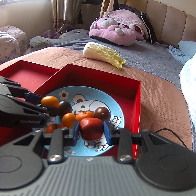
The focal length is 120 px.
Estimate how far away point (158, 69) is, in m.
0.579
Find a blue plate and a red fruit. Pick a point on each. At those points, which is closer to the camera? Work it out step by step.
Blue plate: pixel (114, 106), depth ≈ 28.8 cm
Red fruit: pixel (91, 128), depth ≈ 13.7 cm
Compare the depths: 13.7 < 28.8
Closer: red fruit
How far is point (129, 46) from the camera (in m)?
0.851
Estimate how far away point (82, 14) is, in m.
1.837
